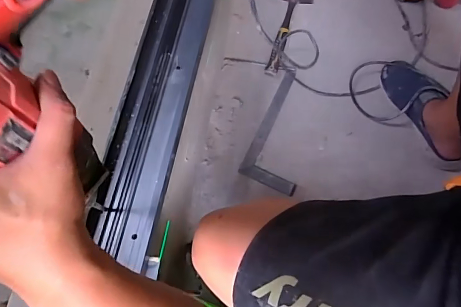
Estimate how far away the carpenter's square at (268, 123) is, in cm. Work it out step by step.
Edge pixels: (293, 72), (244, 175)
Physical size ~ 28.8 cm
Size in pixels = sqrt((293 - 244)**2 + (175 - 72)**2) = 114 px
Focal length ~ 360 px
Distance = focal length * physical size / size in pixels = 360 * 28.8 / 114 = 90.9 cm
